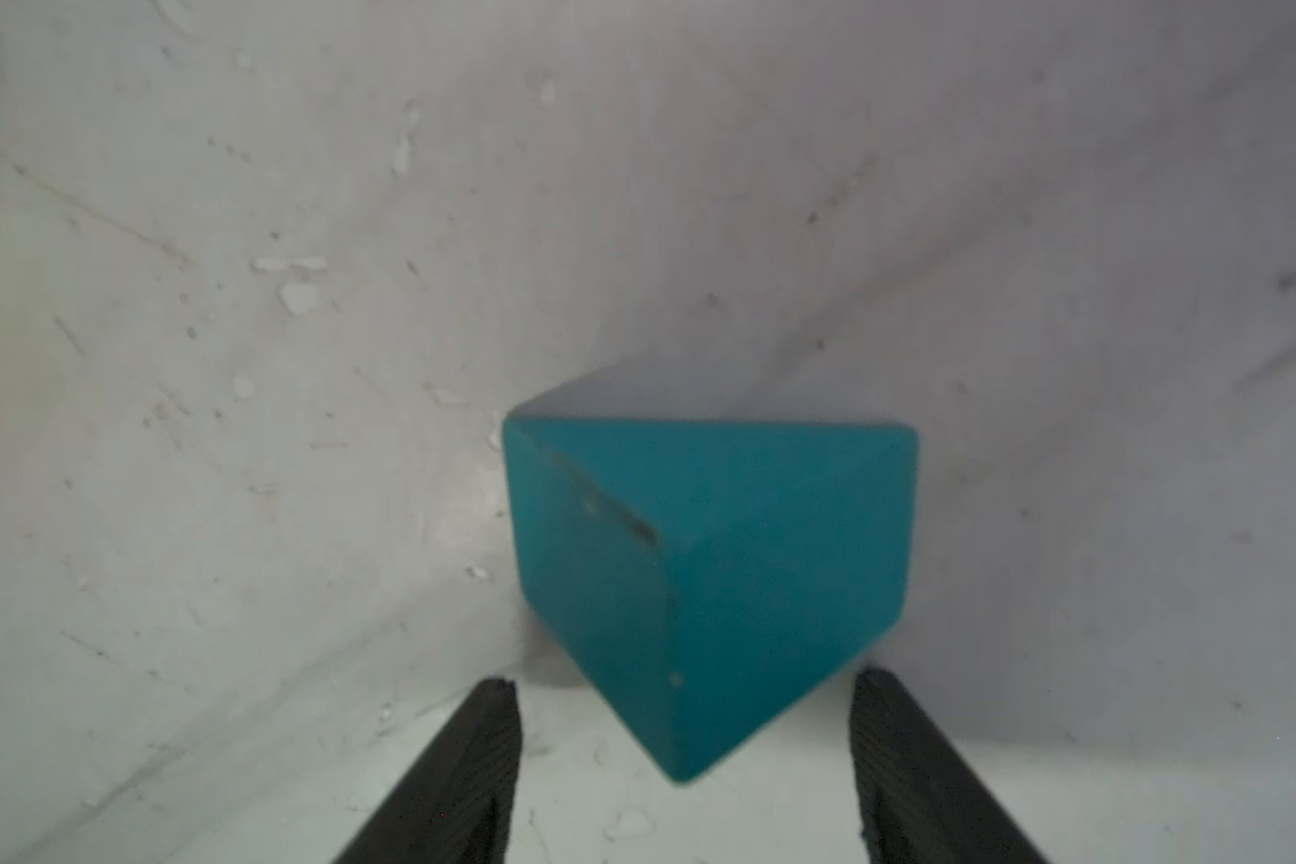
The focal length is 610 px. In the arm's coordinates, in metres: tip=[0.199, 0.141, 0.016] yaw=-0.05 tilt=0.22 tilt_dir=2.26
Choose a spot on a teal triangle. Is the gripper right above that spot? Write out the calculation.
Teal triangle: at (713, 565)
Where the gripper would land: (686, 681)
Offset right in the image ≈ 0.006 m
Offset up in the image ≈ 0.039 m
Image right, in the arm's axes = (cos(yaw), sin(yaw)) = (cos(-0.05), sin(-0.05)) = (0.999, -0.050)
Image up, in the arm's axes = (-sin(yaw), cos(yaw)) = (0.050, 0.999)
Move = offset right × image right + offset up × image up = 0.006 × (0.999, -0.050) + 0.039 × (0.050, 0.999) = (0.008, 0.039) m
Target = tip + move = (0.199, 0.141) + (0.008, 0.039) = (0.207, 0.180) m
Length of the move = √(0.008² + 0.039²) = 0.040 m
Lined up (within 0.02 m)? 0.040 ≥ 0.02, so no
